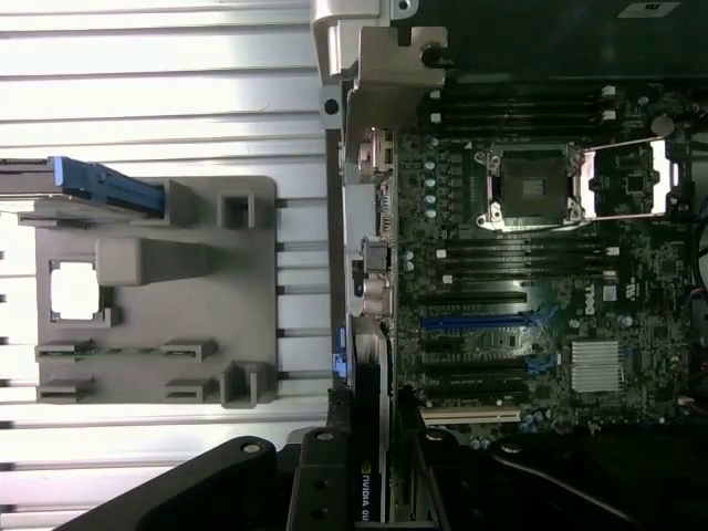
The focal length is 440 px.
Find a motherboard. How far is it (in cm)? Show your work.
Location: (537, 209)
Endpoints: (538, 90), (538, 430)
Span in pixels = 430 - 90 = 340 px
Physical span ≈ 30.1 cm
Distance = focal length · physical span / span in pixels = 440 · 30.1 / 340 = 39.0 cm
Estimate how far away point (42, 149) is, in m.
0.401
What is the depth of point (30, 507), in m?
0.412
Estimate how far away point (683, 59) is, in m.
0.343
